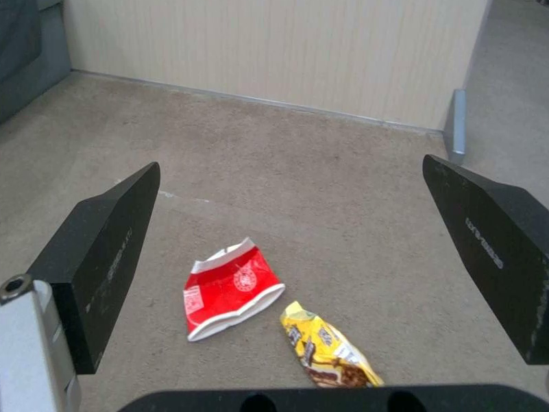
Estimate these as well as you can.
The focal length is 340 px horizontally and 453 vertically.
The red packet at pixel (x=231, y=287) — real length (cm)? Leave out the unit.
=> 15.6
